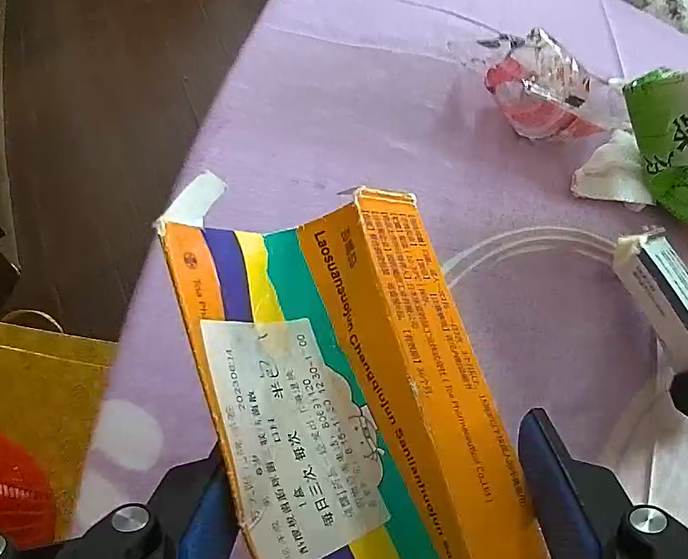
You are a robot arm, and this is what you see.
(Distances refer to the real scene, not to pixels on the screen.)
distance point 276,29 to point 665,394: 0.266 m
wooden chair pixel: not in view
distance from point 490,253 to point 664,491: 0.133 m
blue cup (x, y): blue cup not found
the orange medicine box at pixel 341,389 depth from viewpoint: 0.114 m
